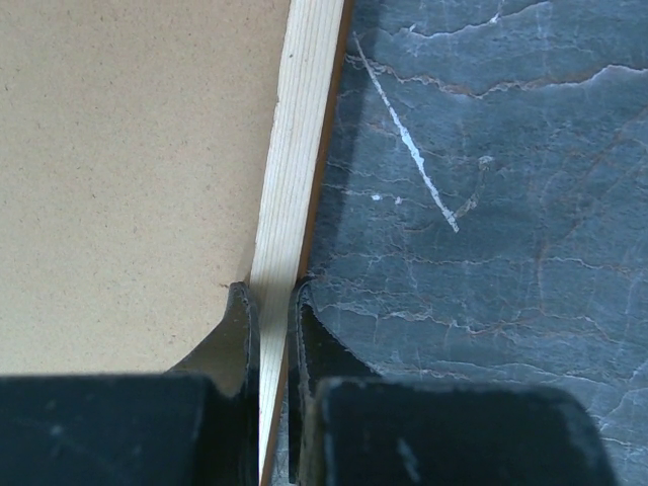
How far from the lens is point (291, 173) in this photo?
0.137 meters

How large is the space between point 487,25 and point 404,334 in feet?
0.331

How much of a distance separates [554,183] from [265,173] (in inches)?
3.47

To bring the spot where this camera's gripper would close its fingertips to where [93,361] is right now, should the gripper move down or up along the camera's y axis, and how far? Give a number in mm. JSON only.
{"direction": "down", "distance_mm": 32}

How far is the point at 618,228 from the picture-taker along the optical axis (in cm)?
14.0

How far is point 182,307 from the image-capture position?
161mm

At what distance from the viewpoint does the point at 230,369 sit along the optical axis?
0.077 m

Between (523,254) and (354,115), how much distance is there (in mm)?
70

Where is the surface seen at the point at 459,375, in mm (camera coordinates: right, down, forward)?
(47, 47, 160)

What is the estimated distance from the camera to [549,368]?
15.5cm

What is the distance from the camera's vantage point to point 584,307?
0.484ft

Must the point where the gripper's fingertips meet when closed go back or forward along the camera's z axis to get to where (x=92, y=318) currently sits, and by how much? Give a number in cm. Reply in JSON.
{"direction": "forward", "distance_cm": 1.9}

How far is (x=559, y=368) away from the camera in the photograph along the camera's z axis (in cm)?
15.4

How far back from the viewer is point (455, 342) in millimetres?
157

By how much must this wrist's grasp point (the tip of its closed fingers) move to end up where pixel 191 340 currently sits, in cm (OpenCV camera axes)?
(-3.5, 2.0, 1.5)

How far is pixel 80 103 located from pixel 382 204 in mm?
110

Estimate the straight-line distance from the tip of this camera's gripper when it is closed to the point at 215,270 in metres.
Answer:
0.025

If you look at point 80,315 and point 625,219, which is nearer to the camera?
point 625,219

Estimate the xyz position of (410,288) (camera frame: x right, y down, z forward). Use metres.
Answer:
(0.029, 0.015, 0.154)

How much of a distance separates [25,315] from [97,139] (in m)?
0.085

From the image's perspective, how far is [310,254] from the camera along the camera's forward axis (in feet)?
0.511

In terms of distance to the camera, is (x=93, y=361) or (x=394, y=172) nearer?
(x=394, y=172)

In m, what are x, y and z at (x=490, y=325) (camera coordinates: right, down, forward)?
(0.056, 0.028, 0.154)

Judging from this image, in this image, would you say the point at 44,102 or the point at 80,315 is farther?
the point at 80,315

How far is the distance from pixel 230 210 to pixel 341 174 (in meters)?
0.040
